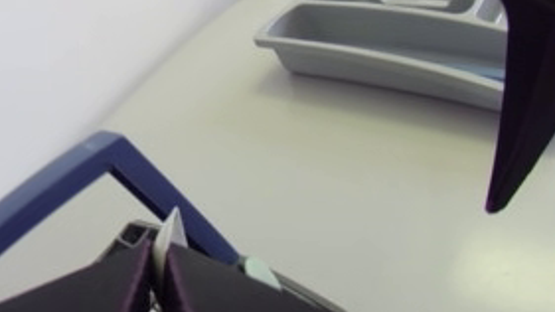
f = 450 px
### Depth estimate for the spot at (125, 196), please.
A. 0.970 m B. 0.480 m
B

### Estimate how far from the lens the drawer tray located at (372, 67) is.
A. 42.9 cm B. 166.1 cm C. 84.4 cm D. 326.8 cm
A

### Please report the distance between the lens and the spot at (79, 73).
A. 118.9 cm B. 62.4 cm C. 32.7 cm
B

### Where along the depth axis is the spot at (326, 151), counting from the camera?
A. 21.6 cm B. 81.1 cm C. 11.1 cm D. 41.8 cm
D

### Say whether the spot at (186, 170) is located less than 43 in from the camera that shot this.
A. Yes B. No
A

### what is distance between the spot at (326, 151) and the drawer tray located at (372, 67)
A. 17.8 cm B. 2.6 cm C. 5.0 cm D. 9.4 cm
D

